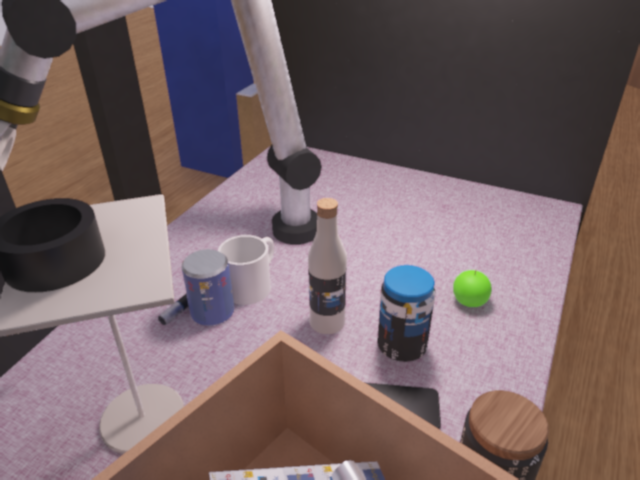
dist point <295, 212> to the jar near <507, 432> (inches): 24
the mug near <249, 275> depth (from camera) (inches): 36
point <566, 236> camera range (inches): 44
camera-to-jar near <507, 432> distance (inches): 22
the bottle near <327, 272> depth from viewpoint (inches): 32
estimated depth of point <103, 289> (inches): 21
